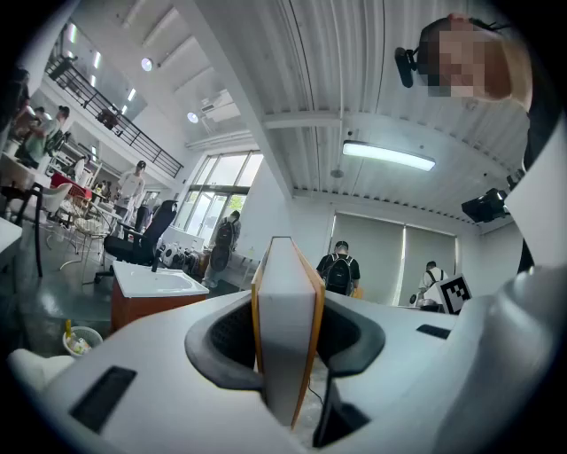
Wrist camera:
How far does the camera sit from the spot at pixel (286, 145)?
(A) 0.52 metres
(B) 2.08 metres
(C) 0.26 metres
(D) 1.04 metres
(B)

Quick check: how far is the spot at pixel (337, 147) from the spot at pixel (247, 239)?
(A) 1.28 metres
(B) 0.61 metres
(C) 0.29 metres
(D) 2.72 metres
(D)

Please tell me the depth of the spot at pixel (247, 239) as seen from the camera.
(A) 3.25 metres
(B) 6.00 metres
(A)

